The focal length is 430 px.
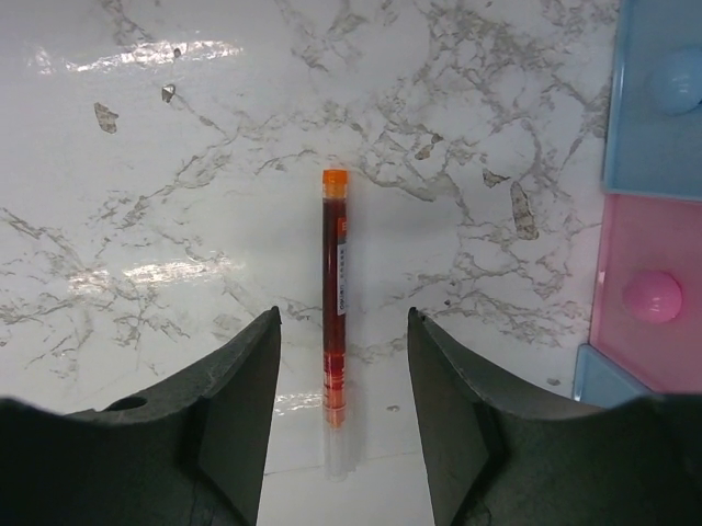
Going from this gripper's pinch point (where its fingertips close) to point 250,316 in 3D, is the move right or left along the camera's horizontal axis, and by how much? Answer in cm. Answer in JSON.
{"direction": "left", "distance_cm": 4.0}

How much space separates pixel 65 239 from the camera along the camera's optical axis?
167 mm

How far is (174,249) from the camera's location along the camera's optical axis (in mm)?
172

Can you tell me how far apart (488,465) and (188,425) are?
0.046 m

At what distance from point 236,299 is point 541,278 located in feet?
0.438

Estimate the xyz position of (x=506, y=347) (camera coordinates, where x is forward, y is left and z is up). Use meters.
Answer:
(0.198, -0.073, -0.039)

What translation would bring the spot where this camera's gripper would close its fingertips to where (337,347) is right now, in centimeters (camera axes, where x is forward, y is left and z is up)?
(3.3, 0.3, -1.5)

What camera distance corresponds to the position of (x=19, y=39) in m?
0.147

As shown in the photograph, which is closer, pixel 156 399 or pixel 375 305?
pixel 156 399

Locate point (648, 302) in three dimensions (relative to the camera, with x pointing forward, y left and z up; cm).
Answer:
(15.3, -10.8, -1.4)

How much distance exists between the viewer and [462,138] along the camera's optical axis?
0.170m

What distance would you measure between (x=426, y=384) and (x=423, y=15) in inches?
5.13

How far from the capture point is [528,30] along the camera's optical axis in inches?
6.32

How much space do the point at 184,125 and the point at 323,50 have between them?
0.191 ft

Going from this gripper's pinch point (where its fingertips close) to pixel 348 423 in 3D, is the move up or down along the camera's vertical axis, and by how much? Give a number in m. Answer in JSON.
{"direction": "down", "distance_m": 0.055}

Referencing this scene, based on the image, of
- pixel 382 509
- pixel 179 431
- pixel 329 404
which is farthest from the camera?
pixel 382 509

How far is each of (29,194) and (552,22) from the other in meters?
0.209

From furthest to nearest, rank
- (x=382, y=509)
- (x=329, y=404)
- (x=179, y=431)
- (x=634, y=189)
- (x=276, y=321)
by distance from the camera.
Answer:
(x=382, y=509)
(x=329, y=404)
(x=634, y=189)
(x=276, y=321)
(x=179, y=431)

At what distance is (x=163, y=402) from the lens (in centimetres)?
7.5

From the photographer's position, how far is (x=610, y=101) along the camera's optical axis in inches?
6.71

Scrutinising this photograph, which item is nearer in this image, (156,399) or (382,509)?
(156,399)

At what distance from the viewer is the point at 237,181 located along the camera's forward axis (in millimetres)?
167

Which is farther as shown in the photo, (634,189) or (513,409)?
(634,189)

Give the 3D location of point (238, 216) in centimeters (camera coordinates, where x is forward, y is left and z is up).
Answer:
(17.1, 4.4, 1.9)

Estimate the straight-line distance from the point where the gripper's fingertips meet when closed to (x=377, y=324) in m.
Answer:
0.043

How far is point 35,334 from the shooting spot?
0.177m

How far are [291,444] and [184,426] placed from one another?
0.153 metres
